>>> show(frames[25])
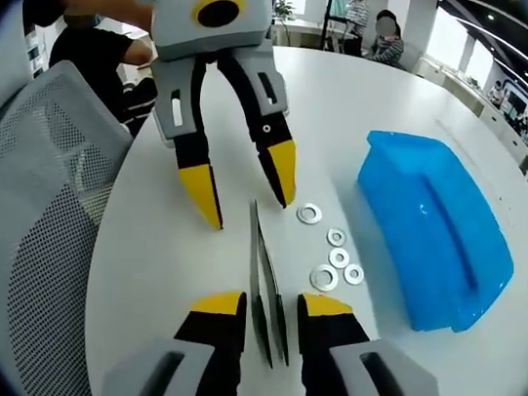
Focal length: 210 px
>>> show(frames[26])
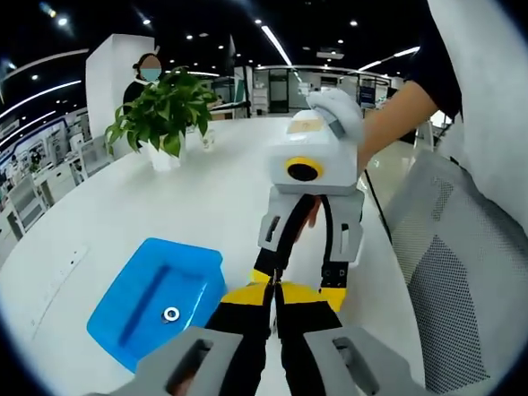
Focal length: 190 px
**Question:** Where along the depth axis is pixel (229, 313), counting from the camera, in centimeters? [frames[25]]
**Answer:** 8.2 centimeters

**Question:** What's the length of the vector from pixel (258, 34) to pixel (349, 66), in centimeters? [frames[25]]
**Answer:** 51.7 centimeters

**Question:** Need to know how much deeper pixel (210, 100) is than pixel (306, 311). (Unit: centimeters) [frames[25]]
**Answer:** 19.4 centimeters

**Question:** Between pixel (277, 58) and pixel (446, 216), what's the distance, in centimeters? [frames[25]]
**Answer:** 50.6 centimeters

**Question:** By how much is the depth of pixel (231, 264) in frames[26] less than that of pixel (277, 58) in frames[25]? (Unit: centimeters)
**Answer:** 19.0 centimeters

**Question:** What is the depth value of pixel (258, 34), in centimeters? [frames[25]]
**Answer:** 10.5 centimeters

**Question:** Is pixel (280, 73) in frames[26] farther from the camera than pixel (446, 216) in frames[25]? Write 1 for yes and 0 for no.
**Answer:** 1

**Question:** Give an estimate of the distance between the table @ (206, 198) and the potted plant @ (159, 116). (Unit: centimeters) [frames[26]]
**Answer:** 29.2 centimeters

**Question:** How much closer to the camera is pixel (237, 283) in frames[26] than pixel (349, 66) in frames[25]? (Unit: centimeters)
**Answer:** 24.2 centimeters

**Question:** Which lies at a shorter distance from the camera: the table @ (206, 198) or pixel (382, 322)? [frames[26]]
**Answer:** pixel (382, 322)

